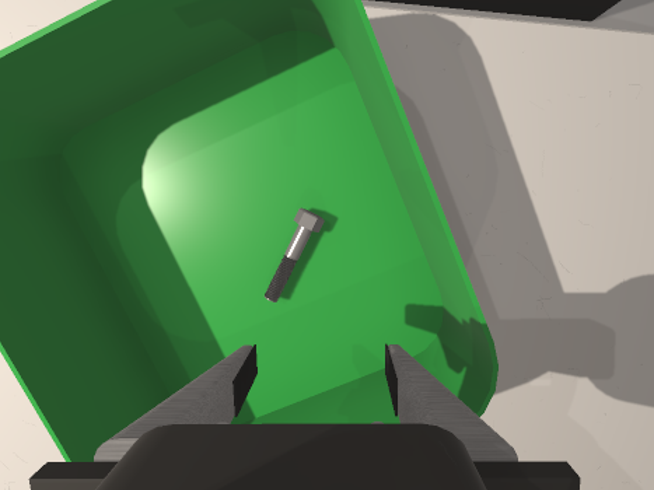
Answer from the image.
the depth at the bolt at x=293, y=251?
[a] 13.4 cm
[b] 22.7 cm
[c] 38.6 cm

[b]

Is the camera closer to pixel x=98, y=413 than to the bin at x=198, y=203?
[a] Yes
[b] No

[a]

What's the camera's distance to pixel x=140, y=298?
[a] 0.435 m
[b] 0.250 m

[b]

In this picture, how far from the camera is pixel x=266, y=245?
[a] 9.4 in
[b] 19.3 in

[a]

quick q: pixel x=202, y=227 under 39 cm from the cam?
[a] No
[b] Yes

[b]

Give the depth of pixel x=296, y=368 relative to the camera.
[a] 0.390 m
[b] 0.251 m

[b]

